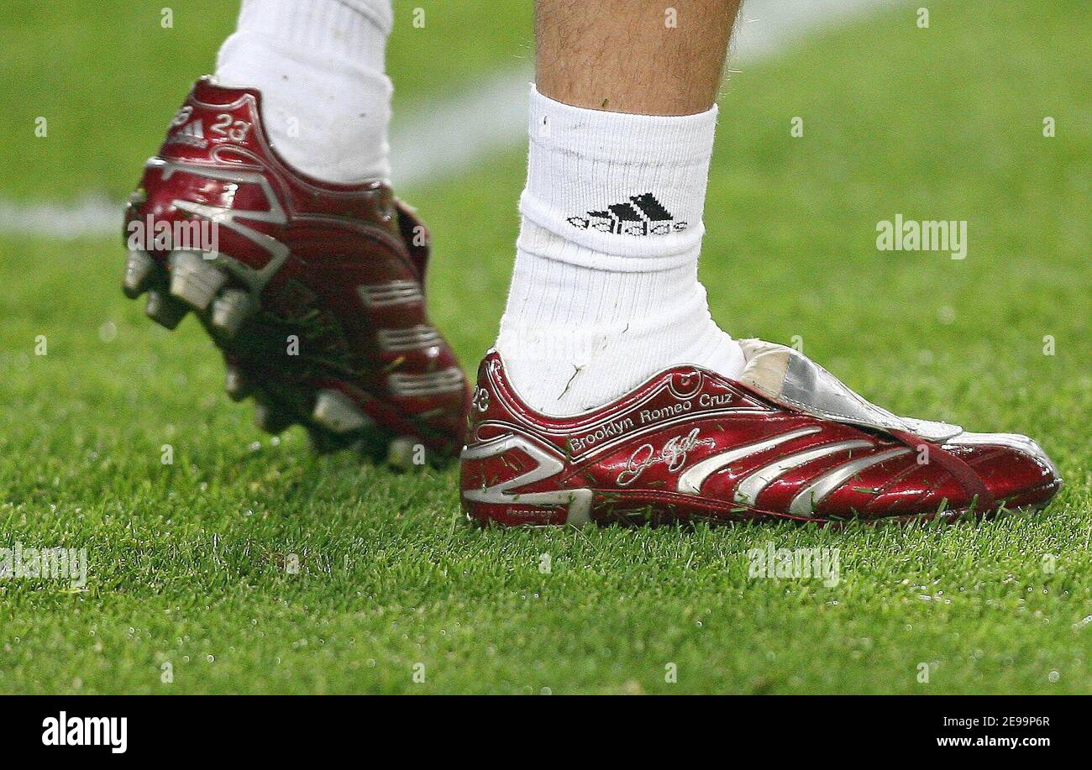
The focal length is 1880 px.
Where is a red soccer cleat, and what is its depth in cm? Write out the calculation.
Location: (737, 453)
Edge pixels: (466, 449), (1056, 471)
Size in pixels = √((1056 − 466)² + (471 − 449)²) = 590 px
Real size ≈ 28.4 cm
Distance = focal length × real size / size in pixels = 1880 × 28.4 / 590 = 90.5 cm
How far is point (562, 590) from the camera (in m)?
0.84
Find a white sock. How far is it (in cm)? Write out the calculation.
Location: (605, 269)
Edge pixels: (592, 406), (628, 115)
Size in pixels = √((628 − 592)² + (406 − 115)²) = 293 px
Real size ≈ 14.1 cm
Distance = focal length × real size / size in pixels = 1880 × 14.1 / 293 = 90.5 cm
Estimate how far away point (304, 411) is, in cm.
103.8
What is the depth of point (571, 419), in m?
0.90
